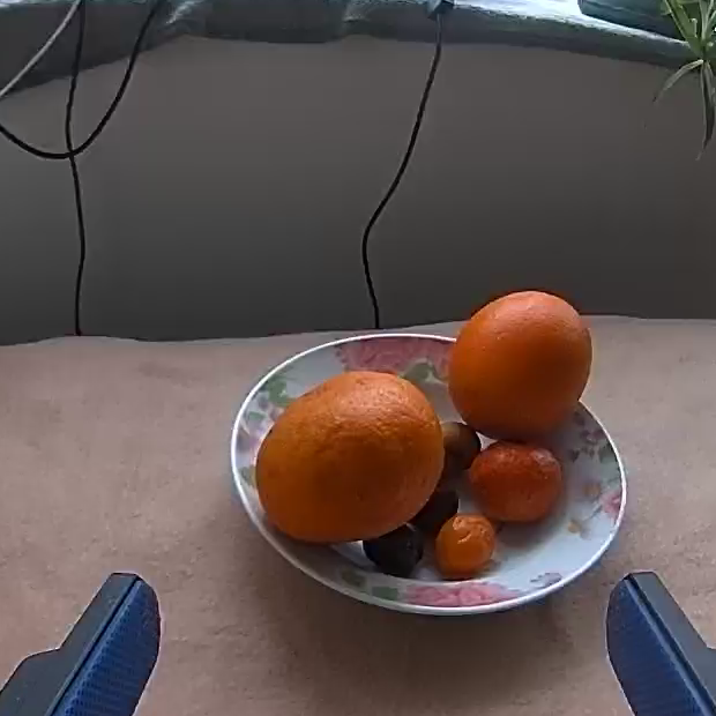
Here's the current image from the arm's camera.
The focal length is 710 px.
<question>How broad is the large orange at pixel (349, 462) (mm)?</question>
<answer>67</answer>
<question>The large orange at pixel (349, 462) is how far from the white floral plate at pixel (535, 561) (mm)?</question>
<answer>96</answer>
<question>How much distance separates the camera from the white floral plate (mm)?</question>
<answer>281</answer>
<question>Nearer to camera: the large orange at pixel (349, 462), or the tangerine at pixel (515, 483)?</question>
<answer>large orange</answer>
